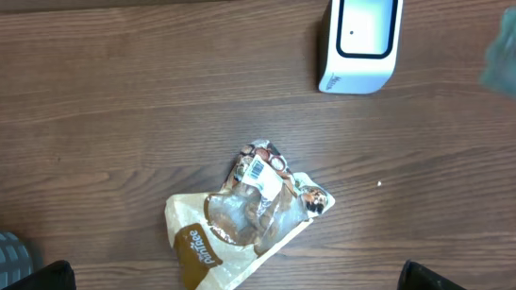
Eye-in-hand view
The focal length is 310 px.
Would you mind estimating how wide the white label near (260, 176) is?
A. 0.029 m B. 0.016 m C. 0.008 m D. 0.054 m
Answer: A
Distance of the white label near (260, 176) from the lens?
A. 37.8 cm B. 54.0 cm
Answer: A
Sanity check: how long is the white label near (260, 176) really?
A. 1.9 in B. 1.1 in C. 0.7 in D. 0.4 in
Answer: A
